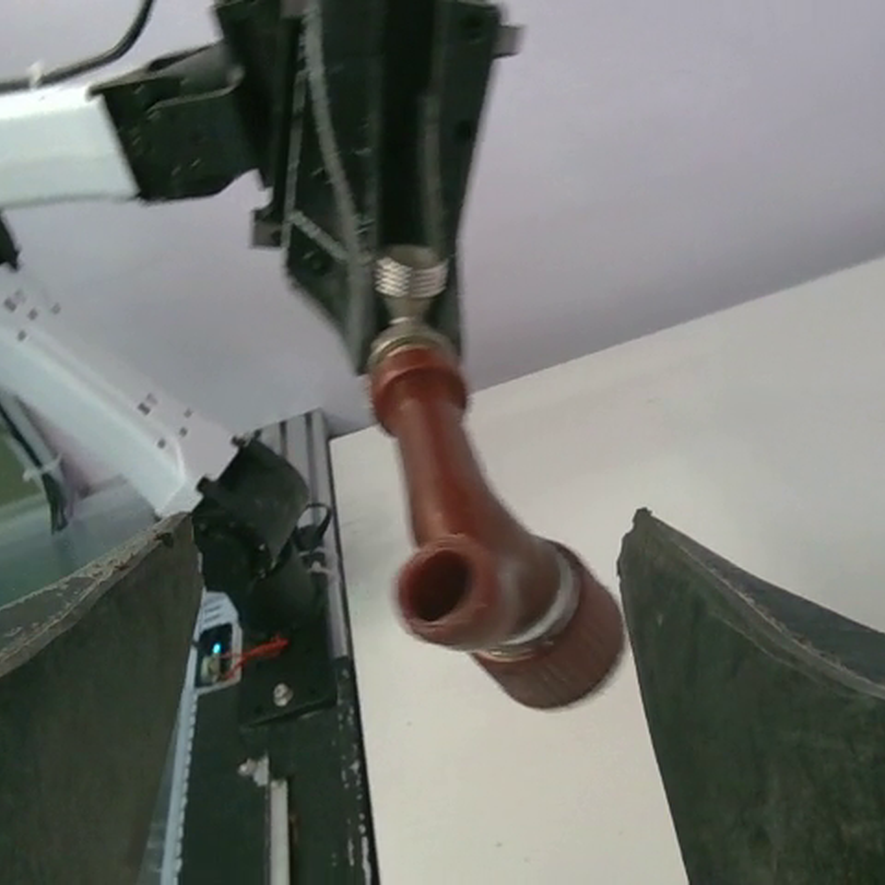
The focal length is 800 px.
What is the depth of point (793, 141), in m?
0.796
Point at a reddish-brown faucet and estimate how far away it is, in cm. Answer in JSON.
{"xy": [502, 598], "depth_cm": 14.4}
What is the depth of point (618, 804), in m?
0.435
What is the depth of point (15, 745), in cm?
7.9
